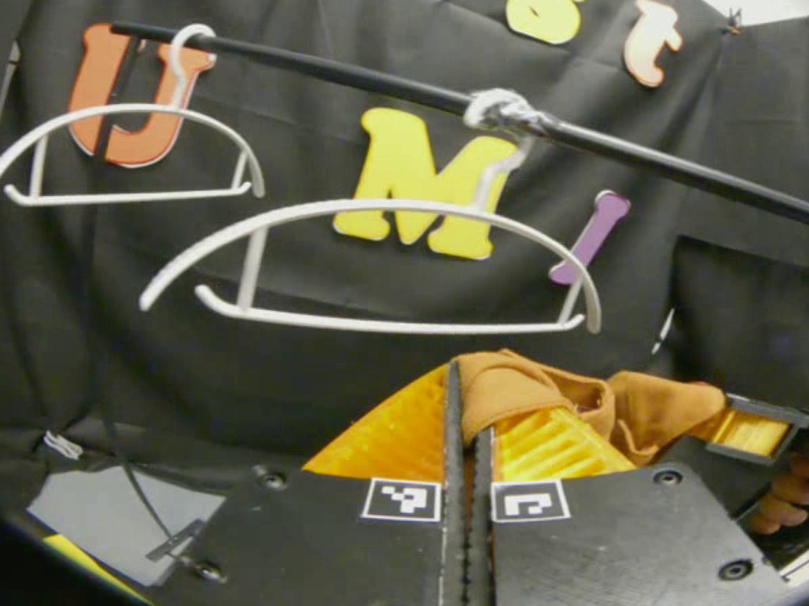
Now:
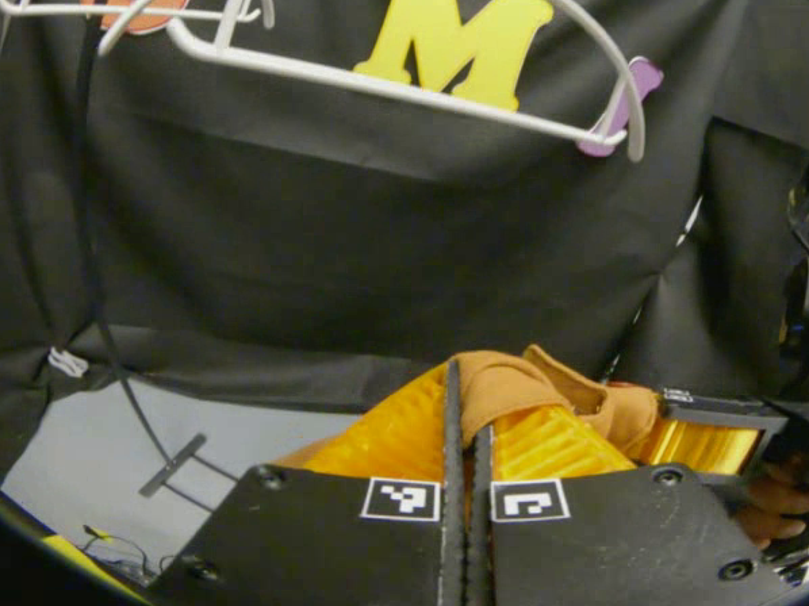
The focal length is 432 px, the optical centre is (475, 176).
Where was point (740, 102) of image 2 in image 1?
[705, 219]
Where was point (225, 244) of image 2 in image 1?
[217, 367]
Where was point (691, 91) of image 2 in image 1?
[658, 214]
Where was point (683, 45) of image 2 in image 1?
[649, 169]
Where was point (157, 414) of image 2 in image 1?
[156, 497]
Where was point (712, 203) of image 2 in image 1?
[683, 313]
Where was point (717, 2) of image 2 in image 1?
[681, 121]
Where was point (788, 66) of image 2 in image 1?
[751, 177]
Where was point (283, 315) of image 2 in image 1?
[274, 432]
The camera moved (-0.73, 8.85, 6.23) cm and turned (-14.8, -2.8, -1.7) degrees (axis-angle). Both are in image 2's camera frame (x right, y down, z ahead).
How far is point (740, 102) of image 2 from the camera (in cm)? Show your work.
In image 1: (705, 219)
Lens distortion: too large to triangulate
Depth ≈ 88.6 cm
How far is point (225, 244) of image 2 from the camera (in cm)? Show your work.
In image 1: (217, 367)
Lens distortion: too large to triangulate
Depth ≈ 80.1 cm
